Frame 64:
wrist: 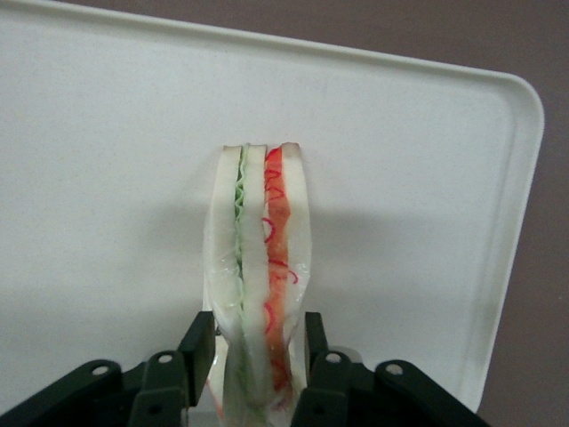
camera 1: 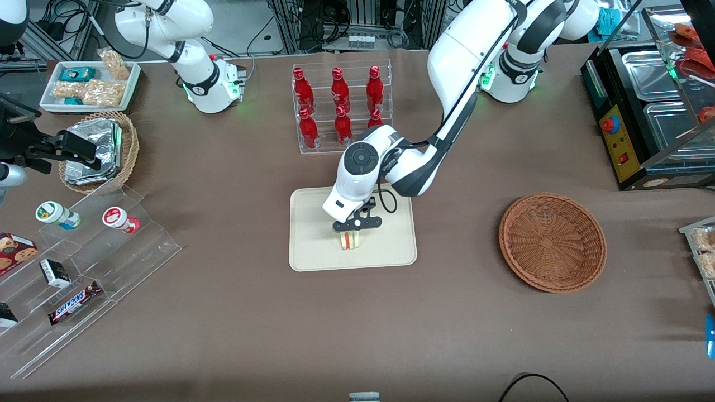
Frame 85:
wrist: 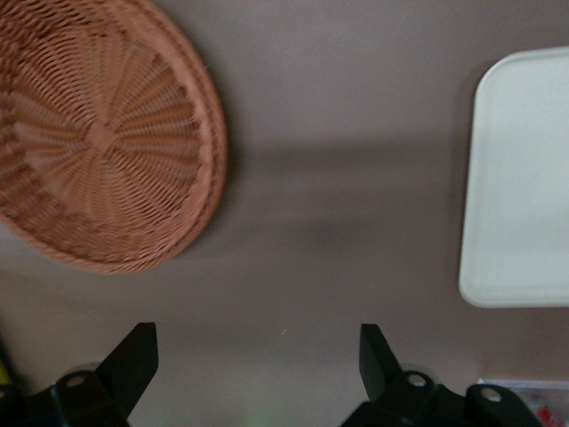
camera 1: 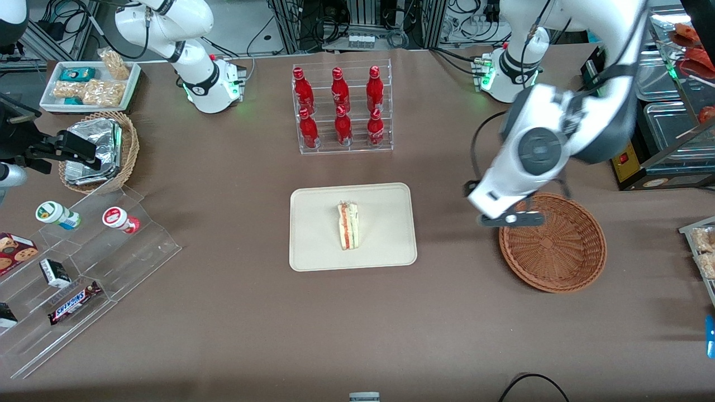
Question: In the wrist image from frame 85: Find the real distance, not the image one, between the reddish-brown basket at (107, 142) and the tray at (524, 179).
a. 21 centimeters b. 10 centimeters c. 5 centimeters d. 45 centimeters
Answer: d. 45 centimeters

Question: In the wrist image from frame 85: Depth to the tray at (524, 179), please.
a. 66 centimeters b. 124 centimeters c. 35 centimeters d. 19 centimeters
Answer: c. 35 centimeters

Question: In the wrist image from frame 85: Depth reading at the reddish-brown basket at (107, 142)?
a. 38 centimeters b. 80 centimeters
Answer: a. 38 centimeters

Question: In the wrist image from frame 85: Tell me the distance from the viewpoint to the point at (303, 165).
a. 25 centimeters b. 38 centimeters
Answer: b. 38 centimeters

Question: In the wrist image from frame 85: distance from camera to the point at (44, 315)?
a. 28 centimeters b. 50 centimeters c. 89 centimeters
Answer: b. 50 centimeters

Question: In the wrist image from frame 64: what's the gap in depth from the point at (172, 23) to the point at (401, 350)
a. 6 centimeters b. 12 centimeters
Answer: a. 6 centimeters

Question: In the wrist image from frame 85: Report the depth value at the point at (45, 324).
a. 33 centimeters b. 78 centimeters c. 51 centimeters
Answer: c. 51 centimeters

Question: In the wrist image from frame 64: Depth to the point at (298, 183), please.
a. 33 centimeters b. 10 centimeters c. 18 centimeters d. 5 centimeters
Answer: c. 18 centimeters

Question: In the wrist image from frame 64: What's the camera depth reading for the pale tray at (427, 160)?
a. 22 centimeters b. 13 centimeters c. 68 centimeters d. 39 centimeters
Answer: a. 22 centimeters

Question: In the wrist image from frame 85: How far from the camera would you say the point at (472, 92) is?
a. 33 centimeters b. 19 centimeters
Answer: a. 33 centimeters

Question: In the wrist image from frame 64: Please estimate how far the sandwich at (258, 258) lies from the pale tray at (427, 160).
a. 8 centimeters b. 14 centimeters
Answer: b. 14 centimeters

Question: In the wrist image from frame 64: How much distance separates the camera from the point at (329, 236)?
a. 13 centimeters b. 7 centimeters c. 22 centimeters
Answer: c. 22 centimeters

